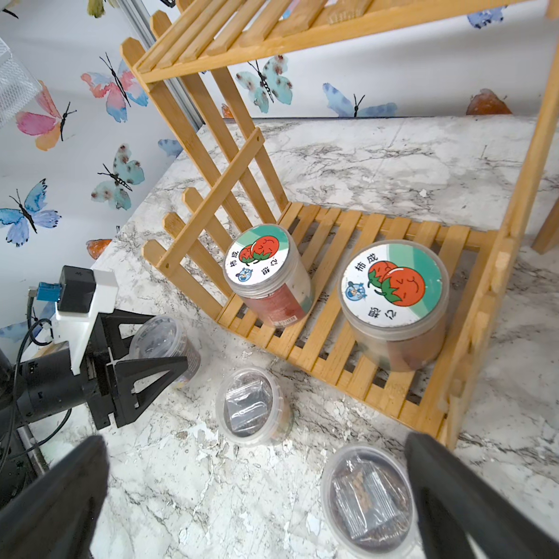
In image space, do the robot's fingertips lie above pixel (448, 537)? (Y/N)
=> Y
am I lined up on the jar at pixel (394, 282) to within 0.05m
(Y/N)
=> N
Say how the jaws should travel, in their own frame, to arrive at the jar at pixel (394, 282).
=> right: 0.117m, down: 0.030m, forward: 0.167m
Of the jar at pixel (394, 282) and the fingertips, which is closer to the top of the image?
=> the jar at pixel (394, 282)
